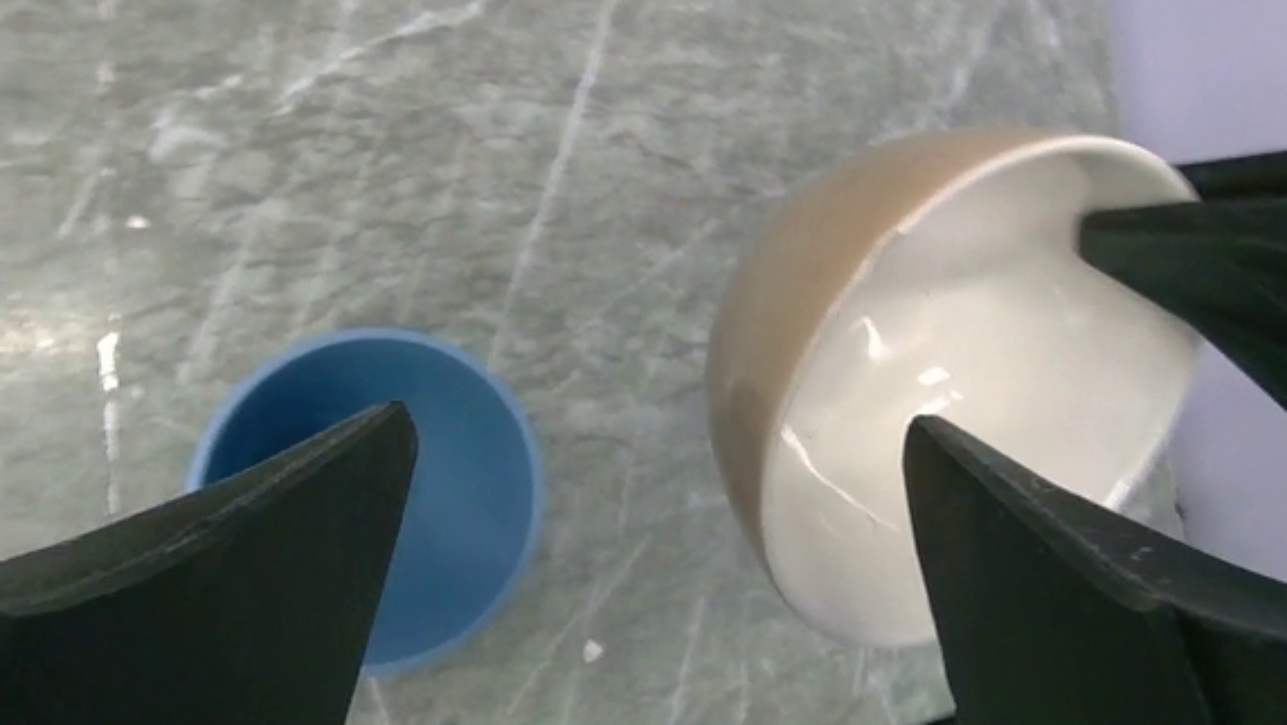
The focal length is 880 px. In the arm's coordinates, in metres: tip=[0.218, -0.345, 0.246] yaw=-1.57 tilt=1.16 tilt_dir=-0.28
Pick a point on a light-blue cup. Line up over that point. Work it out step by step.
Light-blue cup: at (475, 498)
Going straight down, the gripper lands at: (362, 470)
Error right in the image ≈ 0.014 m
Error up in the image ≈ -0.010 m
Image right, in the arm's axes = (cos(yaw), sin(yaw)) = (cos(-1.57), sin(-1.57)) = (0.001, -1.000)
Image up, in the arm's axes = (-sin(yaw), cos(yaw)) = (1.000, 0.001)
Move = error right × image right + error up × image up = 0.014 × (0.001, -1.000) + (-0.010) × (1.000, 0.001) = (-0.010, -0.014) m
New position = tip + move = (0.218, -0.345) + (-0.010, -0.014) = (0.208, -0.359) m
Distance to move = √((-0.010)² + (-0.014)²) = 0.017 m
Already lined up (within 0.02 m)? 0.017 < 0.02, so yes
